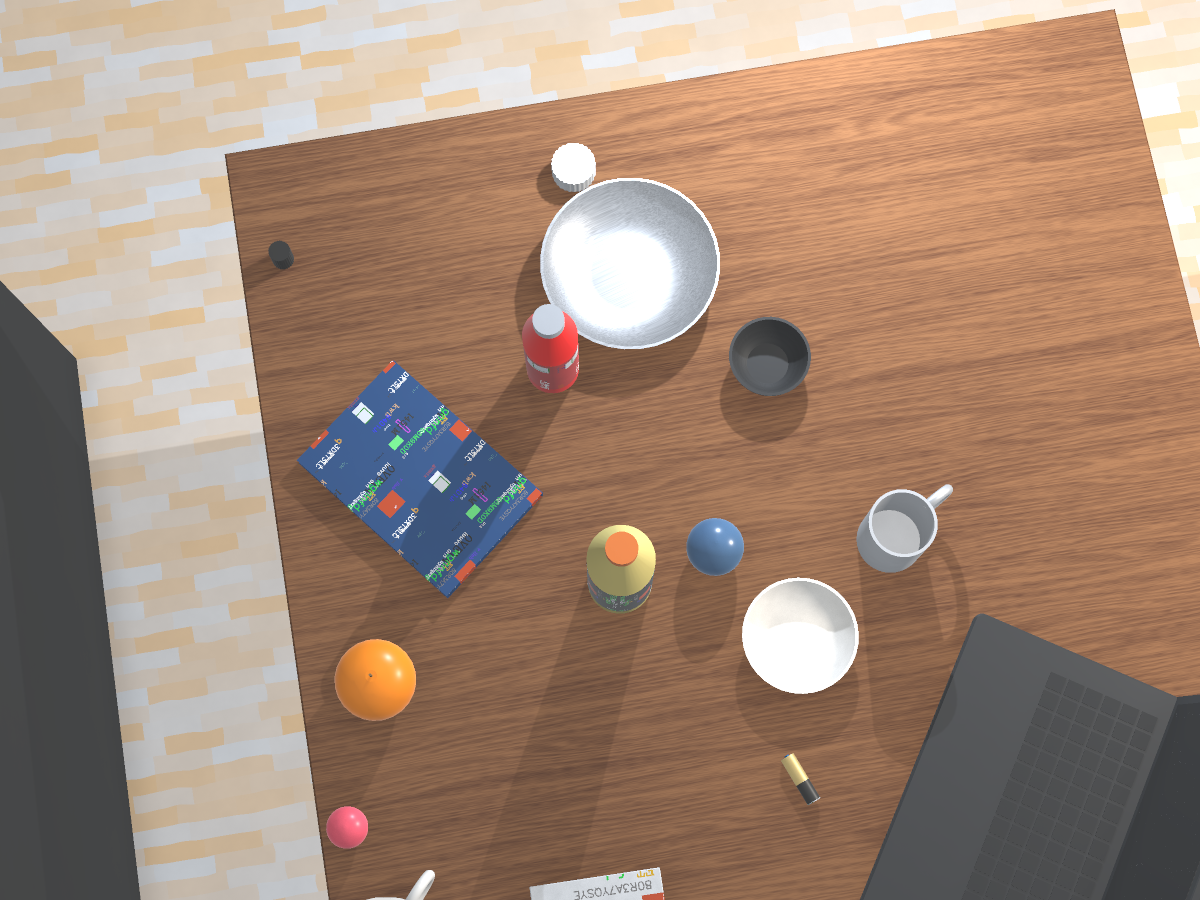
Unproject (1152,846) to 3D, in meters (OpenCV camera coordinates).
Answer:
(0.510, 0.366, 1.807)

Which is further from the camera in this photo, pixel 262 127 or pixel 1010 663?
pixel 262 127

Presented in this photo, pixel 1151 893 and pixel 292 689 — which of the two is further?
pixel 292 689

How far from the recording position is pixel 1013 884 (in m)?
1.87

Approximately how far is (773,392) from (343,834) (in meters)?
0.60

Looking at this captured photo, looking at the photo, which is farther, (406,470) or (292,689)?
(292,689)

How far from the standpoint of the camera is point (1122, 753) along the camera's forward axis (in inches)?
74.71

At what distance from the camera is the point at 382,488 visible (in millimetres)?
1955

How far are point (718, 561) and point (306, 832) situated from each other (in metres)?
0.88

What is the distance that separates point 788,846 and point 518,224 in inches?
27.02

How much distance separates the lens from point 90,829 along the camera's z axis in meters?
2.31

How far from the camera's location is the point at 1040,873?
187.2 centimetres

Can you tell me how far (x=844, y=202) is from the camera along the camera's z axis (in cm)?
203.7

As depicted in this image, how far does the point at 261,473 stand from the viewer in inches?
103.43

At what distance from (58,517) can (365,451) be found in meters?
0.63

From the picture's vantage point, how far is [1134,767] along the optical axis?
1895mm

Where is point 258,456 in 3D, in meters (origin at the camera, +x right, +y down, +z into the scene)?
(-0.459, 0.009, 2.632)
